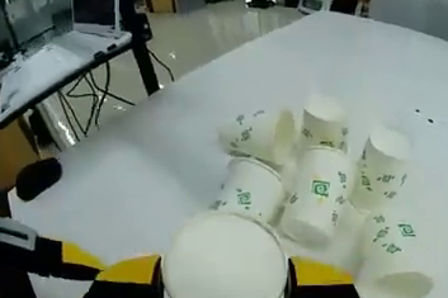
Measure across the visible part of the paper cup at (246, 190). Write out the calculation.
Real span: about 6.0 cm
Opposite edges: (225, 181), (280, 205)
Apparent span = sqrt((280 - 225)^2 + (205 - 181)^2) = 60 px
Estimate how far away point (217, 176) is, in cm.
34.7
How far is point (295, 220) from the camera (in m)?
0.231
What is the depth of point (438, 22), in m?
0.662
